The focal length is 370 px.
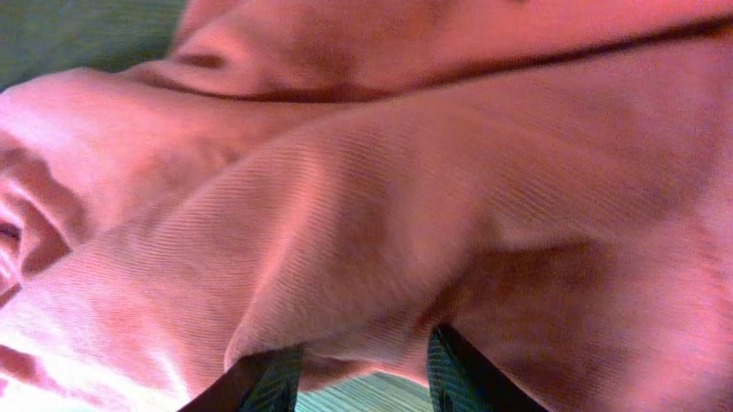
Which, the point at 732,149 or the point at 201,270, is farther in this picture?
the point at 201,270

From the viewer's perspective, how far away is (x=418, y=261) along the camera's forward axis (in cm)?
8.3

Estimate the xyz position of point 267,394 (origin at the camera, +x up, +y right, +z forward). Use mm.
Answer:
(-35, -18, 68)

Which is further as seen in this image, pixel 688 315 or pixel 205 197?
pixel 205 197

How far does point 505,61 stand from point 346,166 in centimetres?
4.3

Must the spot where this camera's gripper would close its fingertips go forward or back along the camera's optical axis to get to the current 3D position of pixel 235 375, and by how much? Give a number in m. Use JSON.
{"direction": "back", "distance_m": 0.031}

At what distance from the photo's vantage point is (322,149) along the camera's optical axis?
85mm

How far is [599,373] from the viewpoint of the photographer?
0.09 m

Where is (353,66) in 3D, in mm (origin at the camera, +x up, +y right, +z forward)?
(36, -3, 98)

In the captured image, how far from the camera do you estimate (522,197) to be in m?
0.07

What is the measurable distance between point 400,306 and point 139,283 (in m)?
0.08

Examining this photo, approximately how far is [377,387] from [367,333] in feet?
0.12

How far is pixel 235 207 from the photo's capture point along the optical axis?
96mm

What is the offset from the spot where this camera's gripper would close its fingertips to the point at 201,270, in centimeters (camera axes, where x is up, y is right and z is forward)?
(1.7, -4.4, 0.6)

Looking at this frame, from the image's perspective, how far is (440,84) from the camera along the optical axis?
0.300 ft

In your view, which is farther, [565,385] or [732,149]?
[565,385]

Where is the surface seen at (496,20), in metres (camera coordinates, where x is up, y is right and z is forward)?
(0.041, 0.030, 0.082)

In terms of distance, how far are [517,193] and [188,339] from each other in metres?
0.10

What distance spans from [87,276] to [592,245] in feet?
0.46

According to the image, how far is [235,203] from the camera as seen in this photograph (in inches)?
3.77

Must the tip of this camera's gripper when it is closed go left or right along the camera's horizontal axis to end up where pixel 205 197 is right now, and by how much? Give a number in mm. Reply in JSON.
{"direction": "left", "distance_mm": 42}

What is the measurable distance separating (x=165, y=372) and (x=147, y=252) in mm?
38

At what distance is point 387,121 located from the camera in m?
0.08

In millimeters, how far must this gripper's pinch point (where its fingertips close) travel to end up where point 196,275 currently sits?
49

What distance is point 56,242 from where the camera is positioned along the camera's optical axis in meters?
0.16
